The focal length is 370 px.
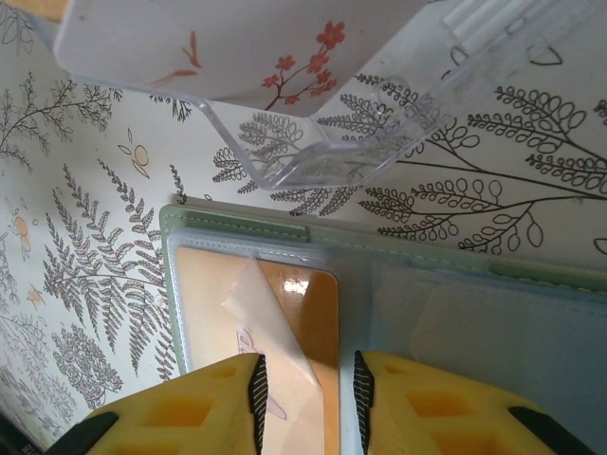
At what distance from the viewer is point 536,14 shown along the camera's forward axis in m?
0.063

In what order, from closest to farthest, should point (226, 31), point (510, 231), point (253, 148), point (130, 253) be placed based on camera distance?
point (226, 31)
point (510, 231)
point (253, 148)
point (130, 253)

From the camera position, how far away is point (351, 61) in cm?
7.6

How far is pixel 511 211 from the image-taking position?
0.239ft

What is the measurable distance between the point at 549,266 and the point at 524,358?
20 millimetres

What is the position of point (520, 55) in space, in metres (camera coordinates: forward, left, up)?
(0.065, -0.038, 0.031)

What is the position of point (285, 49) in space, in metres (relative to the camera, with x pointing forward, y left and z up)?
(0.063, 0.003, 0.030)

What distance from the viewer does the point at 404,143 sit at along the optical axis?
0.080 meters

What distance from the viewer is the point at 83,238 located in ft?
0.552

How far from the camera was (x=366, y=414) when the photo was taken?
0.268 ft

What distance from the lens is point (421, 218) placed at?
0.083m

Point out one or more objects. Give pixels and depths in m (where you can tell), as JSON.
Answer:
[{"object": "clear acrylic stand", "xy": [283, 171]}, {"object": "pale grey-green card holder", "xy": [237, 227], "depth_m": 0.110}, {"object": "tan credit card", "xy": [308, 303], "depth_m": 0.095}]

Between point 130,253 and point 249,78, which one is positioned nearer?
point 249,78

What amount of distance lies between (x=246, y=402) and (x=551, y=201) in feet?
0.226

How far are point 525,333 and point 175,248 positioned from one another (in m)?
0.097

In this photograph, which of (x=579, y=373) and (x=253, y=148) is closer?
(x=579, y=373)

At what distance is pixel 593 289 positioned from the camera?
6.8 cm

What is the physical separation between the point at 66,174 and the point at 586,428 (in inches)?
7.65
